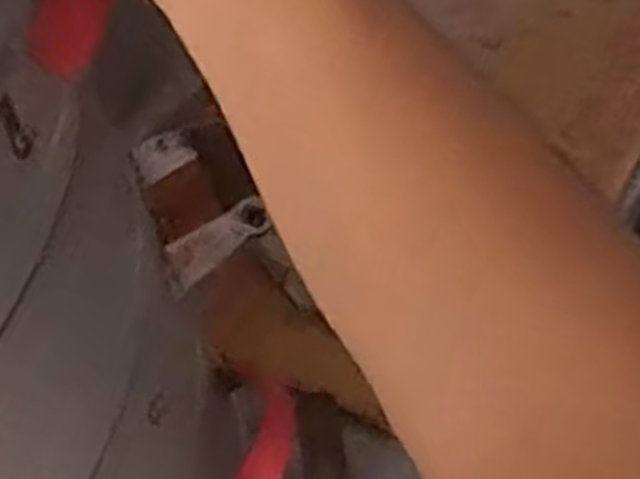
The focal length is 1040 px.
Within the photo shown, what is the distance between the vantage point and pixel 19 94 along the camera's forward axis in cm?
44.1

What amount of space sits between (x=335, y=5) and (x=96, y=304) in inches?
11.35

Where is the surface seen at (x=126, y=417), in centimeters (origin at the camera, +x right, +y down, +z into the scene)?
(-9.9, 9.1, 54.0)

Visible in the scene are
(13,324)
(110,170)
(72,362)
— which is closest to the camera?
(13,324)

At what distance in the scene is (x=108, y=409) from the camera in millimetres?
522

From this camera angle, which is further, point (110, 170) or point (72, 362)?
point (110, 170)

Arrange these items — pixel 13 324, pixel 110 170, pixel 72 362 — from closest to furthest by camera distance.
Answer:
pixel 13 324
pixel 72 362
pixel 110 170

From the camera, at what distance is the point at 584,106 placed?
1.058 meters

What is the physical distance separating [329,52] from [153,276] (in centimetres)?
34.7

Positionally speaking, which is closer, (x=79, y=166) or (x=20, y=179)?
(x=20, y=179)

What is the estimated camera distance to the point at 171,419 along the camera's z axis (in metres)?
0.586

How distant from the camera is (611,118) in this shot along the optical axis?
1036mm

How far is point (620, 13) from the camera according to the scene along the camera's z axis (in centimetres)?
114.3

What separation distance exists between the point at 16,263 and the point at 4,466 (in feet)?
0.279

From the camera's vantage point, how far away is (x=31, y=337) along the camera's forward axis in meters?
0.455

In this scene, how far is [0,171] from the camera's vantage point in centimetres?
43.4

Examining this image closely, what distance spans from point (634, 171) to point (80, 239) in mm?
635

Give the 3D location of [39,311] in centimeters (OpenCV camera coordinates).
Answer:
(-12.3, 3.1, 46.2)

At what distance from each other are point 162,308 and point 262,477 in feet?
0.404

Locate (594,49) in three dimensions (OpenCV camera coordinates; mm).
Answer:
(299, -207, 1112)

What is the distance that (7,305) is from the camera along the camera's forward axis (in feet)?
1.438

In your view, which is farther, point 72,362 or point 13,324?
point 72,362
